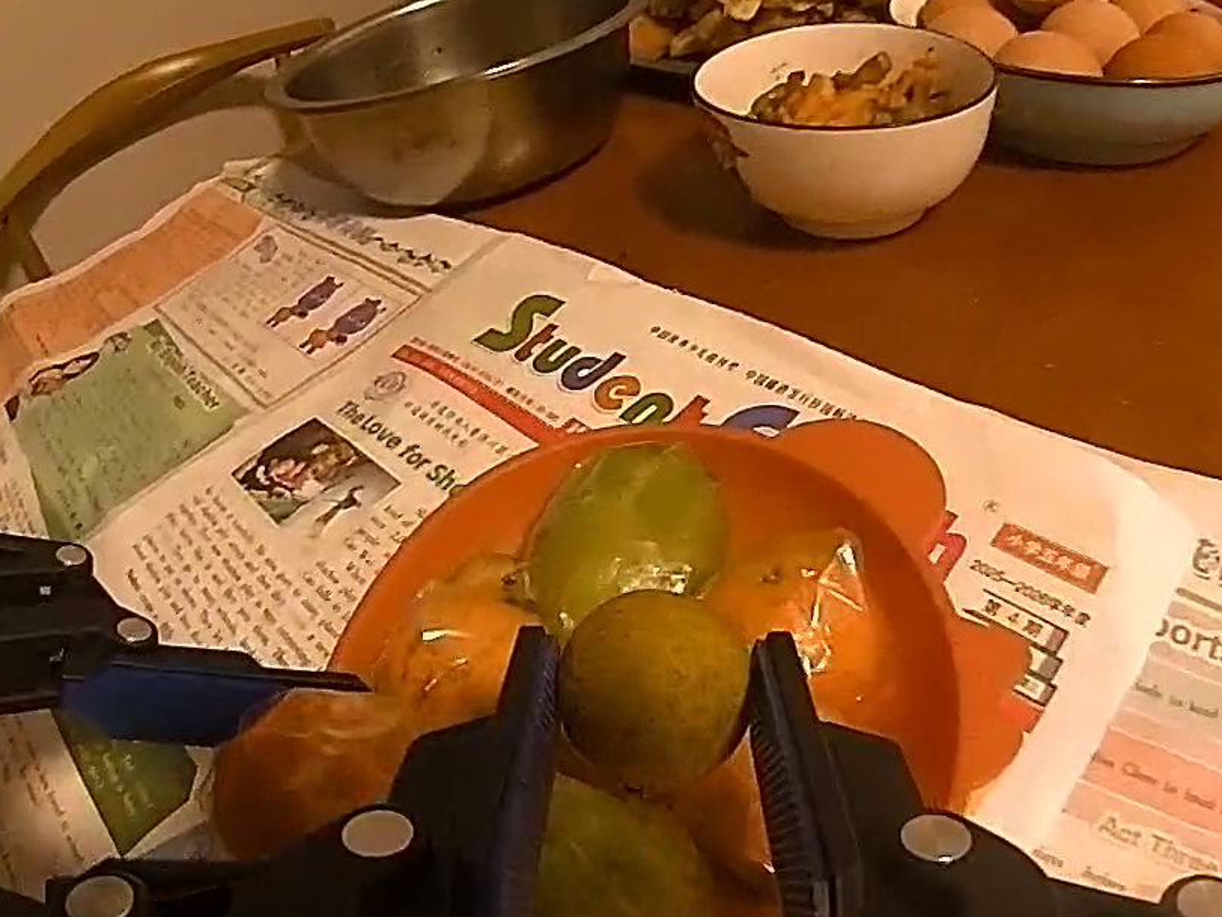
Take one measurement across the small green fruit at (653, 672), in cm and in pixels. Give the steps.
Physical size ≈ 2.7 cm
Endpoints: (640, 792), (663, 590)
Apparent size = √((663 - 640)² + (792 - 590)²) = 203 px
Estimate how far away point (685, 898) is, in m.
0.133
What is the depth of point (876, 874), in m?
0.076
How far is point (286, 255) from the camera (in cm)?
40.4
